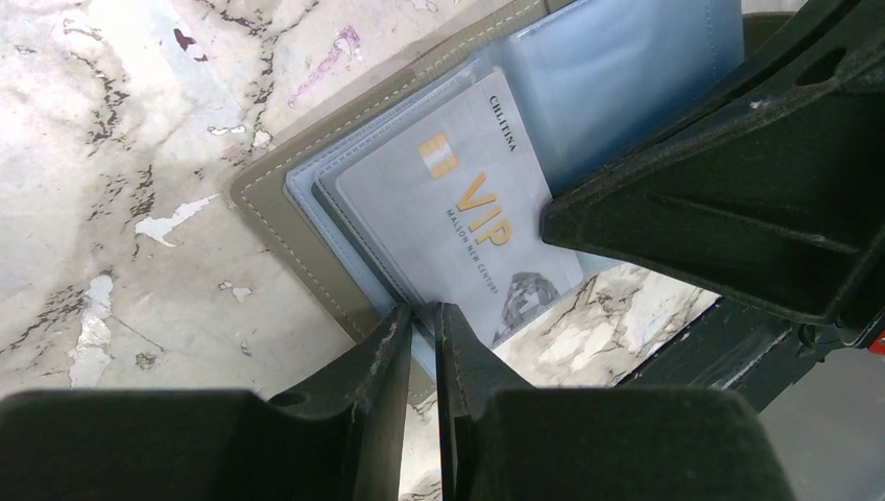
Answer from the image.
How far sideways must you move the gripper to be aligned with the silvery-white credit card? In meters, please.
right: 0.005

Quick one: depth of the silvery-white credit card? In meters, please. Leave out the unit.
0.135

